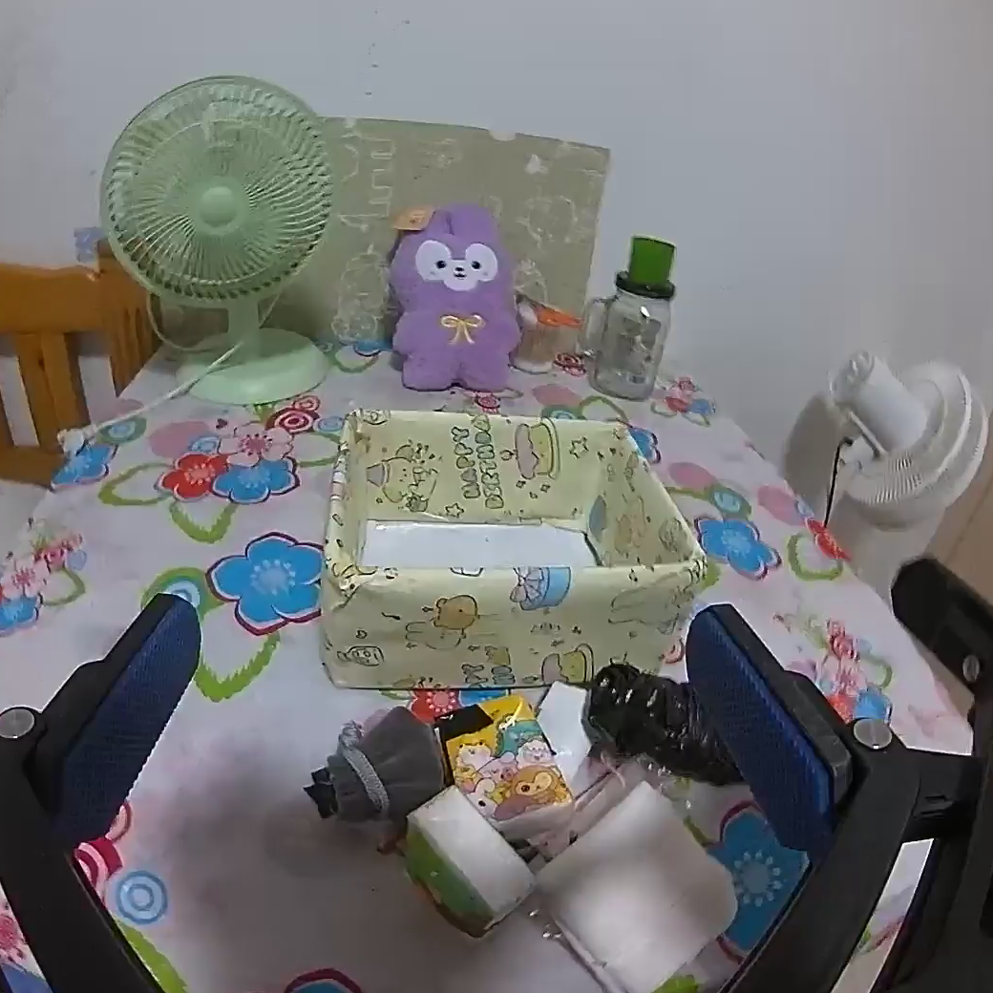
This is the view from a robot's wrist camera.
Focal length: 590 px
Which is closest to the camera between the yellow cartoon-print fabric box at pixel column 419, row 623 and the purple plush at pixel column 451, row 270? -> The yellow cartoon-print fabric box is closer.
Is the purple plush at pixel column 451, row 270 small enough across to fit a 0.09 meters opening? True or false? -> False
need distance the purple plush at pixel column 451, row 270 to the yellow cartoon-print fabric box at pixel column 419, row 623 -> ~0.443 meters
